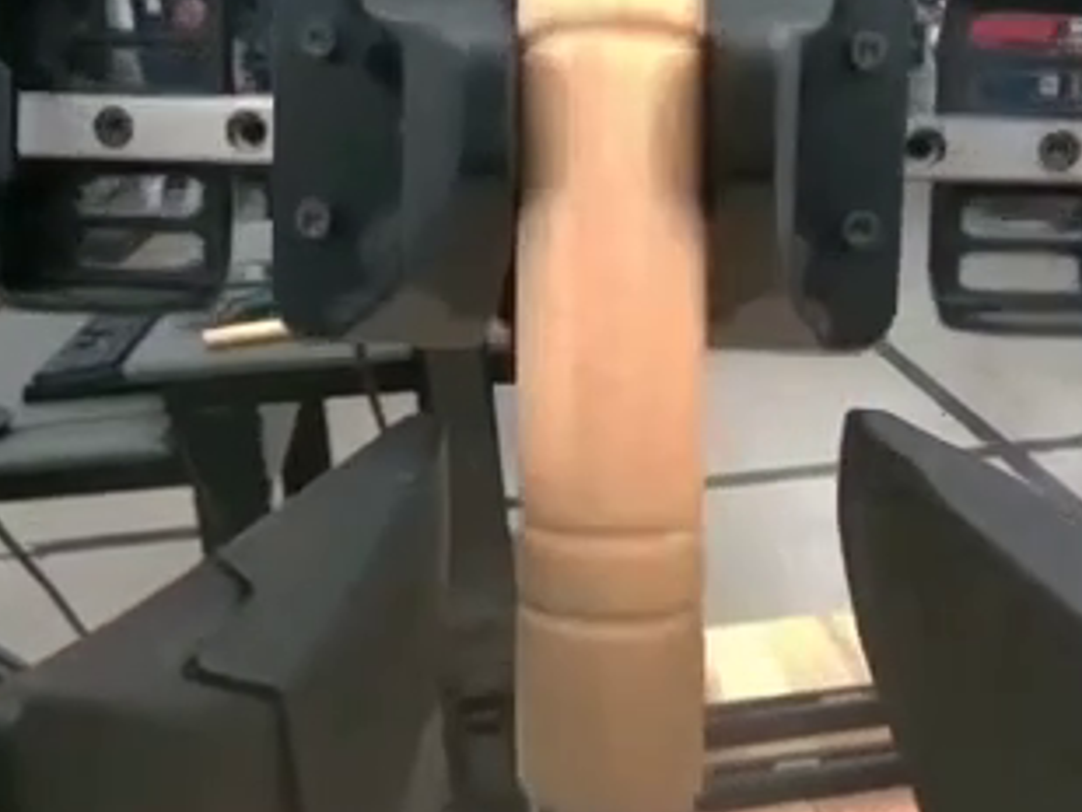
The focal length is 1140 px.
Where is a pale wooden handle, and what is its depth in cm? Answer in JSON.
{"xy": [611, 278], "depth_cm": 9.6}
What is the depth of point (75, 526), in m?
2.97
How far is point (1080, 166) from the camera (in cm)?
17.3
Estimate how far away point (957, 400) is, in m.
3.40
